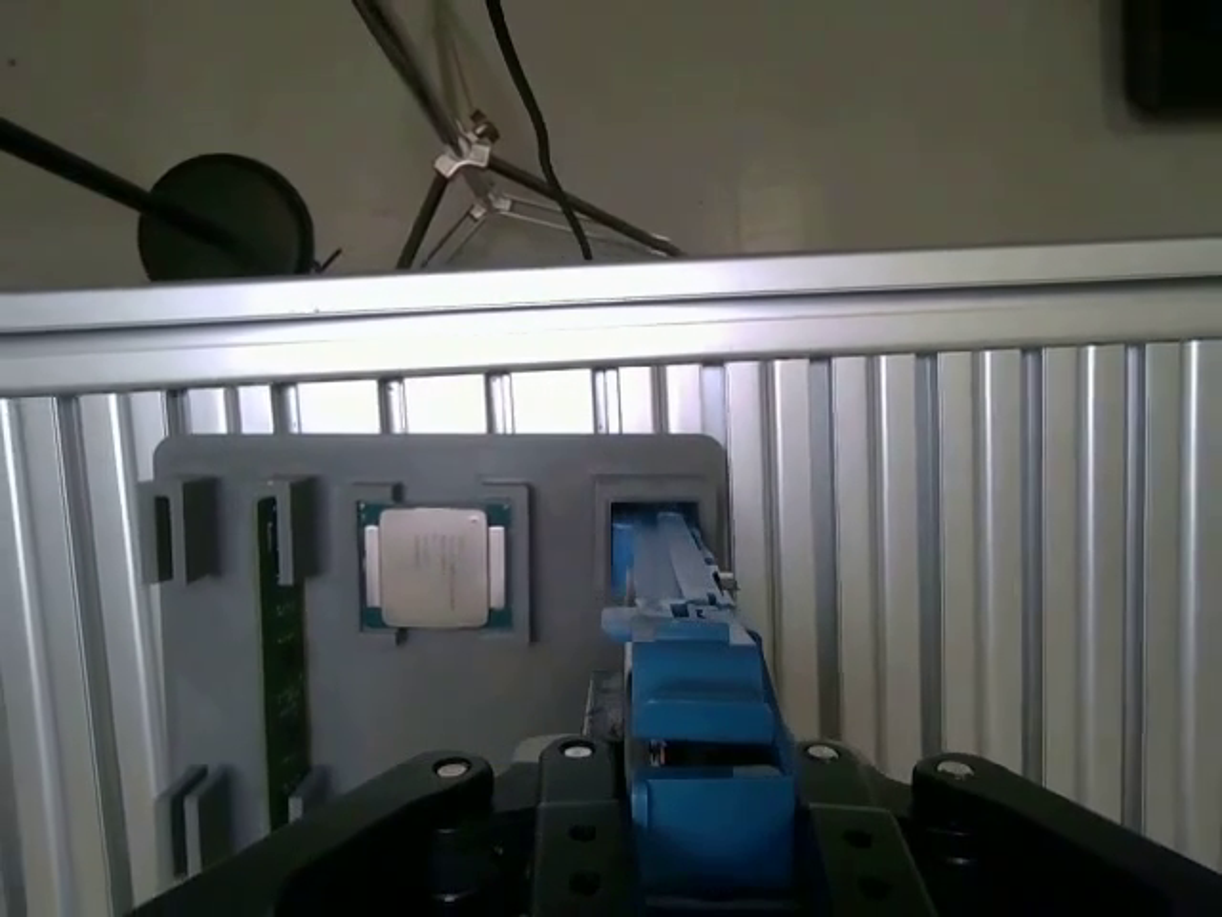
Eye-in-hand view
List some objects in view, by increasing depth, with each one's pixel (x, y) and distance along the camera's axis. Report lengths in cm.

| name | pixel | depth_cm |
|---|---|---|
| green memory module | [281, 606] | 25.7 |
| gray plastic tray | [377, 702] | 27.2 |
| metal tripod stand | [466, 151] | 71.0 |
| black round base | [241, 195] | 100.6 |

